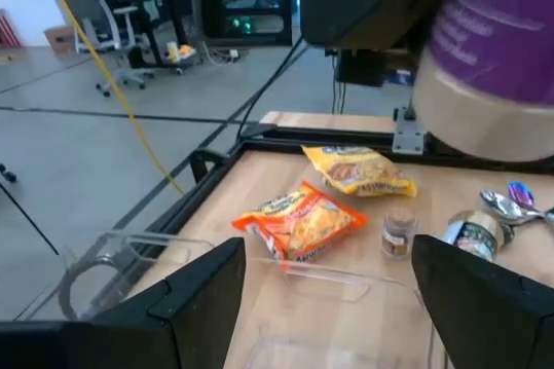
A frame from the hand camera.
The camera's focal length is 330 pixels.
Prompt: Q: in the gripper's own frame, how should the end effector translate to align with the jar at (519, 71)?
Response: Move the gripper 3.6 centimetres right and 5.5 centimetres up.

